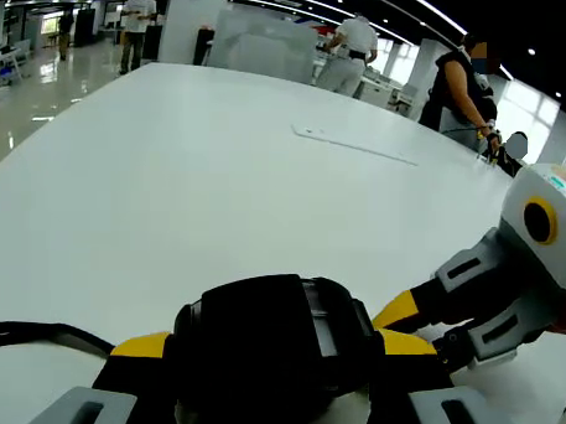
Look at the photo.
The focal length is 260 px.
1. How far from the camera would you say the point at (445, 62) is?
approximately 1.024 m
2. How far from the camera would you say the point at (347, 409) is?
approximately 0.125 m
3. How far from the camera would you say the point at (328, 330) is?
approximately 0.084 m
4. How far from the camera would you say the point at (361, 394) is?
approximately 0.135 m
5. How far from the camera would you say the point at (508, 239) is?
approximately 0.127 m
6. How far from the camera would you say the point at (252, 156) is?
approximately 0.348 m
